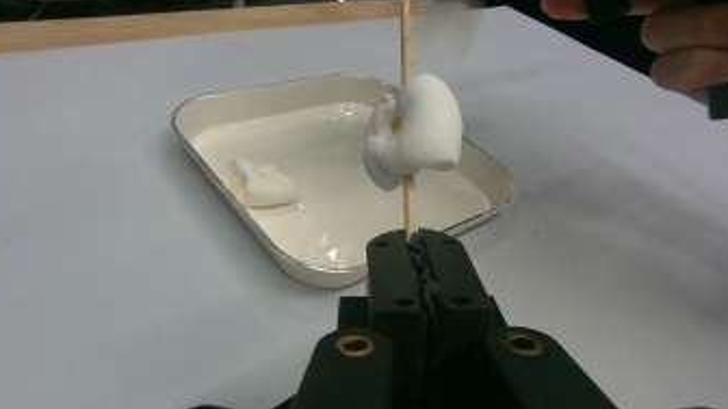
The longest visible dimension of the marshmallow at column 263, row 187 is 3 centimeters.
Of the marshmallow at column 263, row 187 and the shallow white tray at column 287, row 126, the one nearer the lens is the marshmallow.
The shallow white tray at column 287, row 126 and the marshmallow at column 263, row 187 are 8 centimeters apart.
